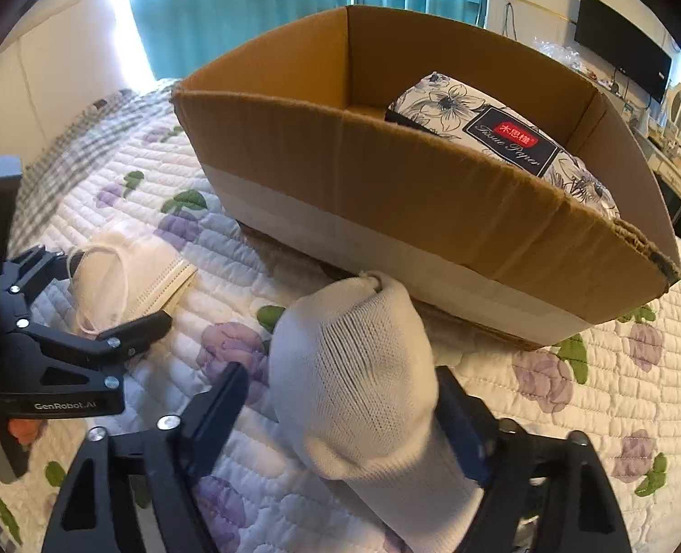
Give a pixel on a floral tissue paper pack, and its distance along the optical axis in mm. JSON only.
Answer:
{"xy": [512, 137], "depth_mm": 87}

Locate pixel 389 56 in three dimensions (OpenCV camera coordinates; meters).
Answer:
(0.040, -0.182, 0.174)

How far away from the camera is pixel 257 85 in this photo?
123mm

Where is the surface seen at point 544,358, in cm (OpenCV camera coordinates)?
(12.3, 4.8, 13.0)

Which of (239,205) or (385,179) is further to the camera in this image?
(239,205)

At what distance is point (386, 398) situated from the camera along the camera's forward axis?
7.8cm

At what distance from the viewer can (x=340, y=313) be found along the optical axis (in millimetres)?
87

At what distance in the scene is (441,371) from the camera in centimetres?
10.2

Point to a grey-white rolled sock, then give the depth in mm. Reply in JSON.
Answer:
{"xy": [362, 387], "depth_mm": 79}

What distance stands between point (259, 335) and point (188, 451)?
0.269ft

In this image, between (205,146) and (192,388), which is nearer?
(205,146)

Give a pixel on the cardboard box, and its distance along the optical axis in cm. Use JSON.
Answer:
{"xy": [421, 214], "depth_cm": 8.0}

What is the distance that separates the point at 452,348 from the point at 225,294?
5.11 inches

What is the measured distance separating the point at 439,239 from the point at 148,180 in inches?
10.47

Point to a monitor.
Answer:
(621, 46)

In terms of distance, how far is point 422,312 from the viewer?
0.14m

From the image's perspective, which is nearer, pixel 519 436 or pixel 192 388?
pixel 519 436

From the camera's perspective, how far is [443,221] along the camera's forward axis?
0.257 feet

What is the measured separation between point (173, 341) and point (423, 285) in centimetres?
13.7

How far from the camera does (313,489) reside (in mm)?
98

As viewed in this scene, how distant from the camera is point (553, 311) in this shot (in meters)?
0.09
